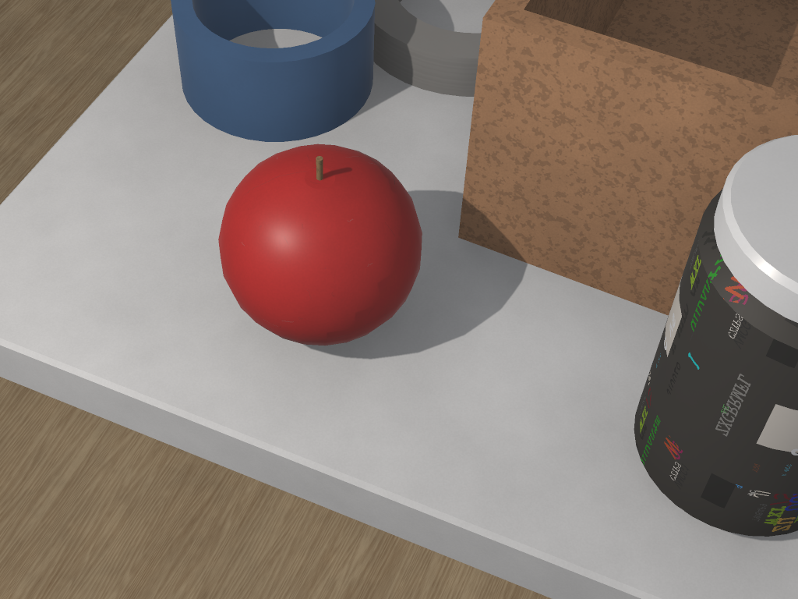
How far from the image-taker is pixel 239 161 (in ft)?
1.819

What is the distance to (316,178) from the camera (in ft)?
1.458

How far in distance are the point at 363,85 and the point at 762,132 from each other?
0.216m

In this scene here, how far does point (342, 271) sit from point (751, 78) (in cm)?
27.9

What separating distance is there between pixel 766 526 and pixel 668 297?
110 millimetres

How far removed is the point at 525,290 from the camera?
51.1cm

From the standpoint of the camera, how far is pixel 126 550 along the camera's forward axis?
1.391m

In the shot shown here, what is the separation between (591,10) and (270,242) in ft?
0.723

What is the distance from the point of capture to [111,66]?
193.8cm

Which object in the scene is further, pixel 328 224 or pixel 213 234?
pixel 213 234

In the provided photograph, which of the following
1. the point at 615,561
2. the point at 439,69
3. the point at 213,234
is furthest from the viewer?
the point at 439,69

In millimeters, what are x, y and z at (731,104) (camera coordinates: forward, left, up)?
(415, -116, 68)

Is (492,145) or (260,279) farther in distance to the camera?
(492,145)

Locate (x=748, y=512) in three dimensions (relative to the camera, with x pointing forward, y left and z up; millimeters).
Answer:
(421, -124, -76)

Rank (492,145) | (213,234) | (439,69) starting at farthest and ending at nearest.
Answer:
1. (439,69)
2. (213,234)
3. (492,145)

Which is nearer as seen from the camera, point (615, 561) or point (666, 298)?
point (615, 561)

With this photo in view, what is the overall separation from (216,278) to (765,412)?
23.9 centimetres

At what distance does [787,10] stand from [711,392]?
1.082ft

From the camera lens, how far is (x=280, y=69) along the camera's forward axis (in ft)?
1.741

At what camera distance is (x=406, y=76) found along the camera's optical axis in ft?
1.940

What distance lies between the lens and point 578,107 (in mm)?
447

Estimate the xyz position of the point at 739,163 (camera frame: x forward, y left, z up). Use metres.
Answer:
(0.374, -0.107, 0.043)

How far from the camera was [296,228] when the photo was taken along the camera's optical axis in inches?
17.13
